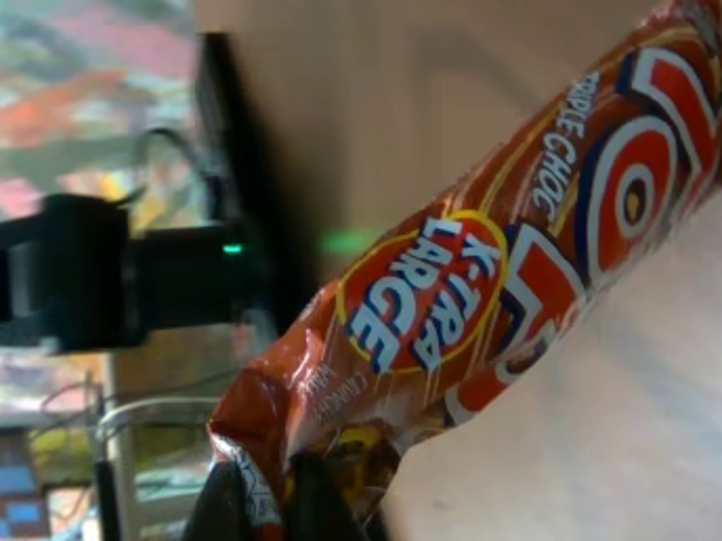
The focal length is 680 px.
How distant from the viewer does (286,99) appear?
40.3 centimetres

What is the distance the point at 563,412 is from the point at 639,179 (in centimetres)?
10.8

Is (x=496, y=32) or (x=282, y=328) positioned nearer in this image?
(x=496, y=32)

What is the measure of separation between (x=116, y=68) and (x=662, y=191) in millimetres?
932

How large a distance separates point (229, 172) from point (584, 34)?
0.28 m

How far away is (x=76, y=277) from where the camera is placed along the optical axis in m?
0.35

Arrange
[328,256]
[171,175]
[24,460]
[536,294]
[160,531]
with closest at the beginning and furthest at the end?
[536,294] → [328,256] → [171,175] → [160,531] → [24,460]

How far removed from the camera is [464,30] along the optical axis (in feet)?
0.80

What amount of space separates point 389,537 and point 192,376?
1.22 meters

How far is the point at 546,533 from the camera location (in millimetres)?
224

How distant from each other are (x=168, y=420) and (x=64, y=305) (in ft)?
3.78

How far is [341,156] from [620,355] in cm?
18.7

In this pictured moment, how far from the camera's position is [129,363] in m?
1.49

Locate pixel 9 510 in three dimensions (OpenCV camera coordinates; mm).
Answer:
(-1122, 773, 2032)

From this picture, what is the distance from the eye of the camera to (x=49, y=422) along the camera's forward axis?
167.5 cm

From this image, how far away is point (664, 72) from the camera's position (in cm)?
12.9

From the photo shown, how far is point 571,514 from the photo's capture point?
0.21 m

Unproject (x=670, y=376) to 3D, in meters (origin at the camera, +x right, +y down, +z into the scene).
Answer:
(0.074, 0.026, 0.179)

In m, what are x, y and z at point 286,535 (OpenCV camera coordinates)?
(-0.009, 0.031, 0.079)

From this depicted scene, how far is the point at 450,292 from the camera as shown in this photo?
0.342 feet

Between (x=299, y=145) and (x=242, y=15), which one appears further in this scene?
(x=242, y=15)

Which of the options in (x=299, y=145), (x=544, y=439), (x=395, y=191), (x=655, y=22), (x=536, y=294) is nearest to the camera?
(x=536, y=294)

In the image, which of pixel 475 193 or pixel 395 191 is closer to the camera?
pixel 475 193
